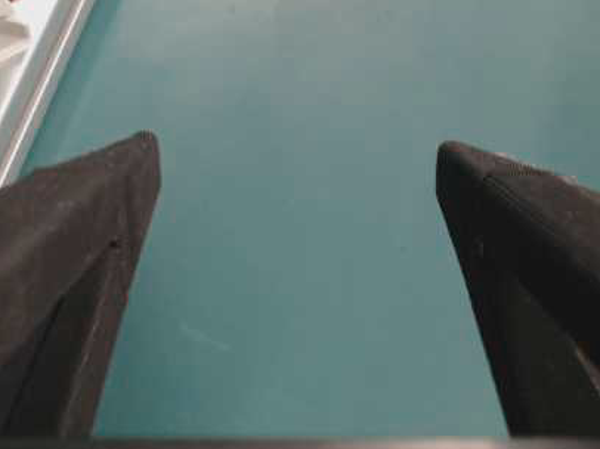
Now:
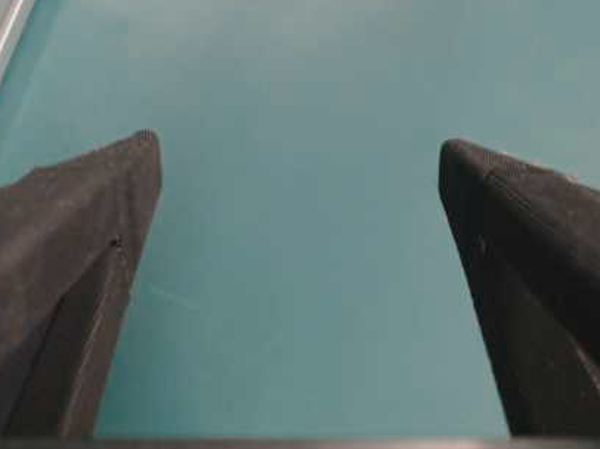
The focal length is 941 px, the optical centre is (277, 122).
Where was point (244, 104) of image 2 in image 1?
[277, 149]
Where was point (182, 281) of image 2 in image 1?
[217, 322]
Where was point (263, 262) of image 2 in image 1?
[296, 304]
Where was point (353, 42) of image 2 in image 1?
[383, 90]
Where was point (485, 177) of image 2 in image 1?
on the gripper
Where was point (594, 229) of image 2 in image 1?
on the gripper
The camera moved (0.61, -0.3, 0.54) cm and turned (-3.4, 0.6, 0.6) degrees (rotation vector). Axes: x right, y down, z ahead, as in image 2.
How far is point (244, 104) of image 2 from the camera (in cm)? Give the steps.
Match in image 1: (277, 149)
Lens distortion: small
Corrected for the turn = (277, 149) rotated by (3.4, -0.6, -0.6) degrees = (267, 93)
Parallax in x = 267 − 244 = 23 px
Pixels from centre = 267 − 277 = -10 px
Depth = (focal length × move right − pixels from centre × move ahead) / parallax = (941 × 0.61 − (-10) × 0.54) / 23 = (574.01 − (-5.4)) / 23 = 579.41 / 23 = 25.2 cm
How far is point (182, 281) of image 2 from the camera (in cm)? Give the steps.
Match in image 1: (217, 322)
Lens distortion: small
Corrected for the turn = (217, 322) rotated by (3.4, -0.6, -0.6) degrees = (210, 265)
Parallax in x = 210 − 182 = 28 px
Pixels from centre = 210 − 277 = -67 px
Depth = (focal length × move right − pixels from centre × move ahead) / parallax = (941 × 0.61 − (-67) × 0.54) / 28 = (574.01 − (-36.18)) / 28 = 610.19 / 28 = 21.8 cm
